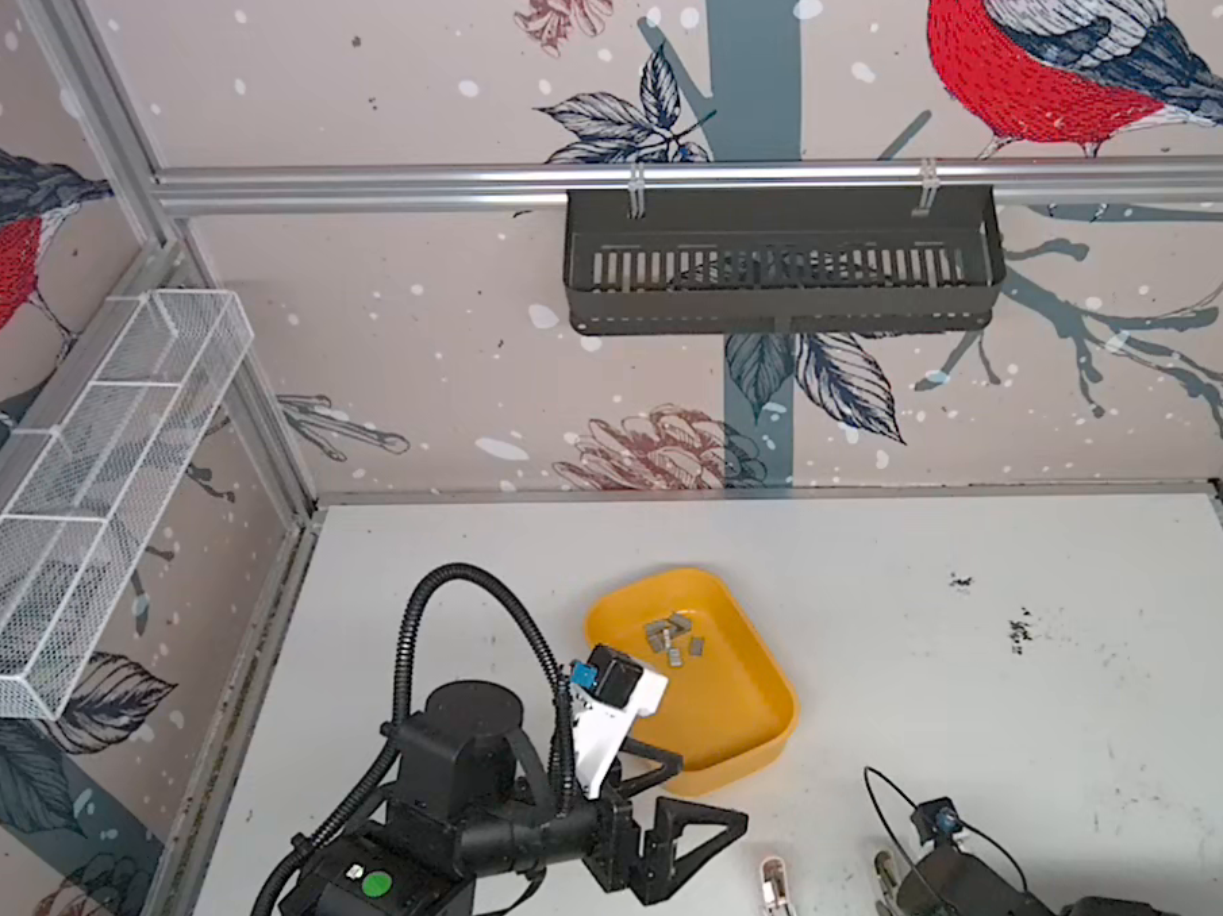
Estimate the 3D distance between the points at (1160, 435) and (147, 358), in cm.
112.6
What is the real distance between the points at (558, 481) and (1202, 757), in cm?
80.9
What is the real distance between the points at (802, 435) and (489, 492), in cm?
40.8
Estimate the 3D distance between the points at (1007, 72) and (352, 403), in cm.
80.1
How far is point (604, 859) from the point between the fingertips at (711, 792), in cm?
10.6
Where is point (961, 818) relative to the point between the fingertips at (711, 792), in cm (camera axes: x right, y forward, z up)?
19.8, 7.5, -3.7
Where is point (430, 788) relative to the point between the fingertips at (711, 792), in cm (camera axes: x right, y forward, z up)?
-15.7, -15.3, 3.6
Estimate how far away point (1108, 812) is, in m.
0.963
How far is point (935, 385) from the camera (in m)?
1.171
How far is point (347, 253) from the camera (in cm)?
103.1
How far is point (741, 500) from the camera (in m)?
1.281
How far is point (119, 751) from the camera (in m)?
0.926
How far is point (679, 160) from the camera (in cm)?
96.6
